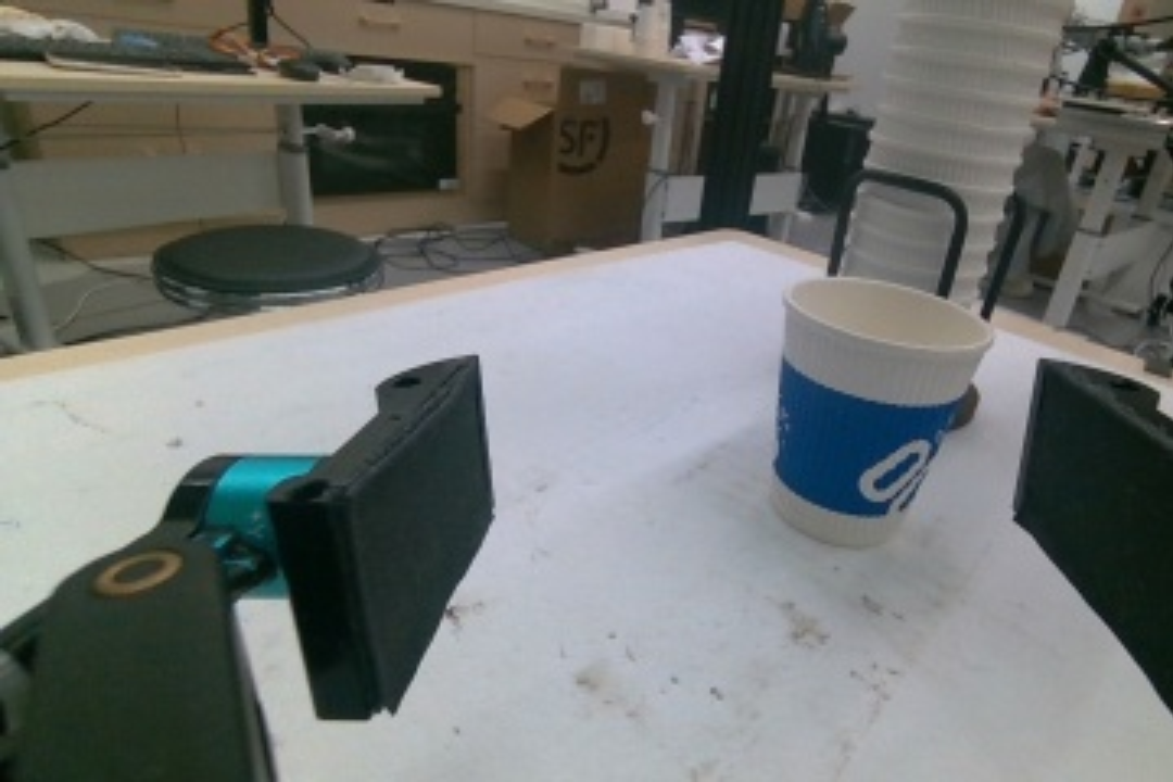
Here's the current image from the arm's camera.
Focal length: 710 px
the cup near column 884, row 347_width (centimeters):
6.4
est. length of the cup near column 884, row 347 (centimeters):
11.0
range to the cup near column 884, row 347 (centimeters):
23.7
